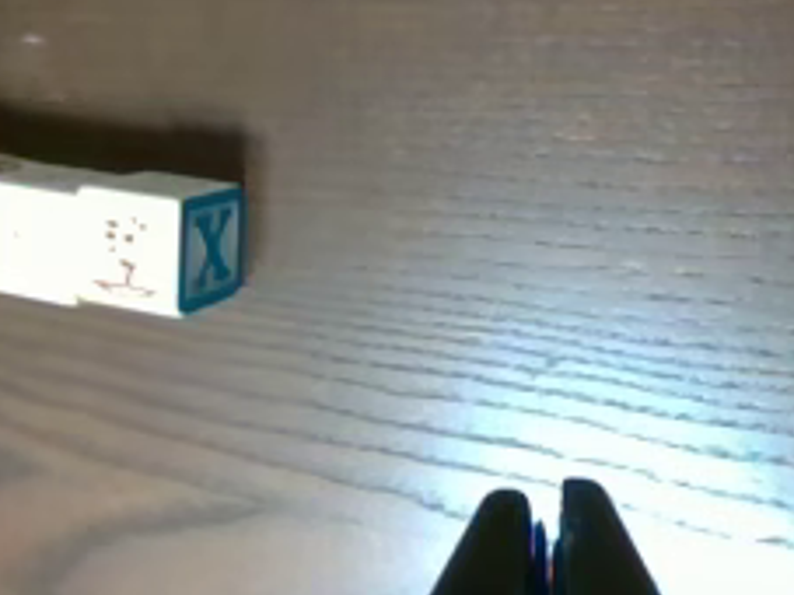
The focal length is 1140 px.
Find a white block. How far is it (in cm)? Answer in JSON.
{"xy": [166, 222], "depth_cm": 27.9}
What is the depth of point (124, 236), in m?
0.283
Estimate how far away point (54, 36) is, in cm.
31.9
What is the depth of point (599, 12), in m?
0.269
